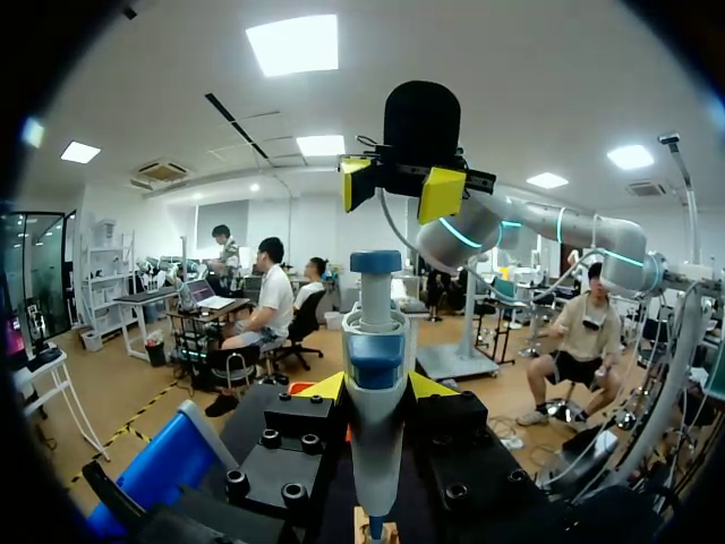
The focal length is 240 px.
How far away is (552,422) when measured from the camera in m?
1.249

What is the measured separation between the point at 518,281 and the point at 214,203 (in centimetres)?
692.2

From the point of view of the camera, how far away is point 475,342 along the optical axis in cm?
308.4

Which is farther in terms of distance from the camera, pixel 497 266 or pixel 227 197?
pixel 497 266

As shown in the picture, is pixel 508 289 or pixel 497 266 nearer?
pixel 508 289

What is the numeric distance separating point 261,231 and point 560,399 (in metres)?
5.965

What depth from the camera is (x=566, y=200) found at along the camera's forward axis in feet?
12.903

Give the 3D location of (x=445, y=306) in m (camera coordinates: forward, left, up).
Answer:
(4.695, -1.461, -0.474)

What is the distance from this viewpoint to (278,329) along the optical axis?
184.6cm

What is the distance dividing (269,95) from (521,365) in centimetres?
382.8

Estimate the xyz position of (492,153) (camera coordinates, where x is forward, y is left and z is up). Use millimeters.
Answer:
(2661, -1629, 1777)

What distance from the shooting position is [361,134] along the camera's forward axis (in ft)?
8.119

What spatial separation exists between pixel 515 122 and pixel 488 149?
800 millimetres

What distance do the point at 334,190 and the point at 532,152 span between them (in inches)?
151.81

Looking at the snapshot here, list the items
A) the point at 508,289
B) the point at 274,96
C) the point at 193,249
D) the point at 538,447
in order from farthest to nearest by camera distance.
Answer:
the point at 193,249
the point at 508,289
the point at 274,96
the point at 538,447

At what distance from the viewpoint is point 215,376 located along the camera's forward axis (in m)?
1.126

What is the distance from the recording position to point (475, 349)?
2.633 m

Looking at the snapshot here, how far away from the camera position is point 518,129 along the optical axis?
186.7 centimetres

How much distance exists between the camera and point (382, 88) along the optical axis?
1.554 m

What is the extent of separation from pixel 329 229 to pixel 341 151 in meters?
2.410

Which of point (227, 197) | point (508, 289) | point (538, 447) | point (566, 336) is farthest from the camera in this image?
point (227, 197)

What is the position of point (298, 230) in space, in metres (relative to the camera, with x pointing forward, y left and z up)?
(5.088, 1.662, 1.167)

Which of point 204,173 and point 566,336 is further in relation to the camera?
point 204,173
